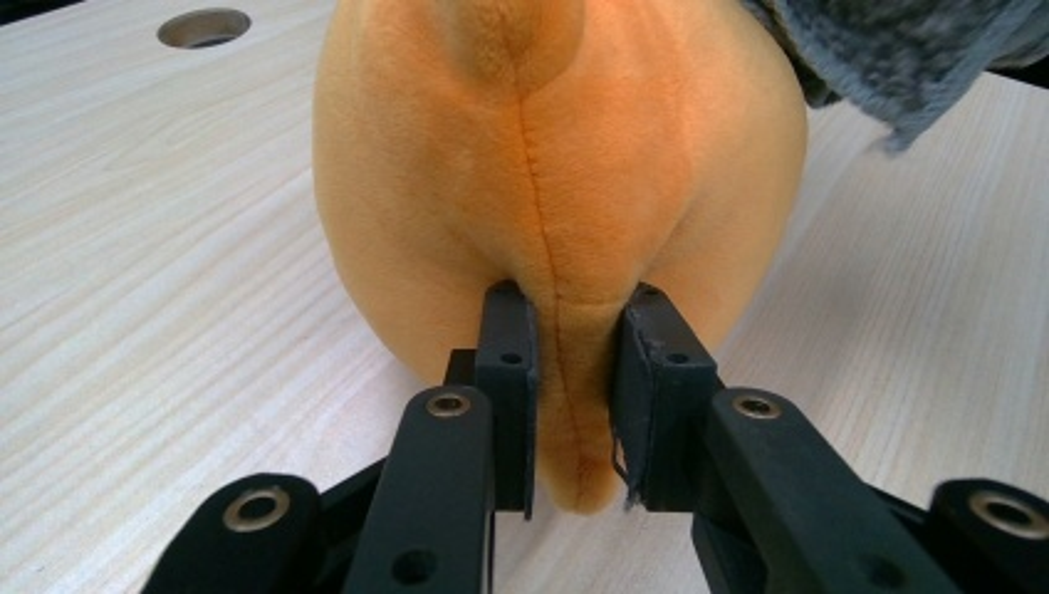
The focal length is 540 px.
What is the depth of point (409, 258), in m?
0.095
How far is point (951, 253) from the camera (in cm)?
20.7
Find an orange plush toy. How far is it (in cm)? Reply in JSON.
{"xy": [557, 174], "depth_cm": 7.8}
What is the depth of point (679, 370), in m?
0.073
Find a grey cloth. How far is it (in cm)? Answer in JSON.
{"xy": [901, 48], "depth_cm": 11.9}
